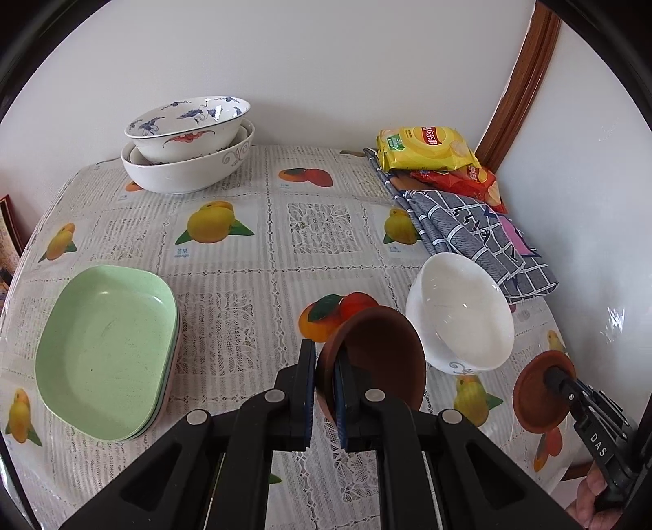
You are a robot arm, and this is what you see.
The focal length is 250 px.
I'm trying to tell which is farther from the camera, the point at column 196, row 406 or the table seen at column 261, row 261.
the table seen at column 261, row 261
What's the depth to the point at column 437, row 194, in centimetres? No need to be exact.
33 cm
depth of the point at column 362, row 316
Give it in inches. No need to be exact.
5 in
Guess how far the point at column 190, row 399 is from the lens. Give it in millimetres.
162 mm
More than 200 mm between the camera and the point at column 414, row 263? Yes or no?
yes
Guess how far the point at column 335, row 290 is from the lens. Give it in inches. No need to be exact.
10 in
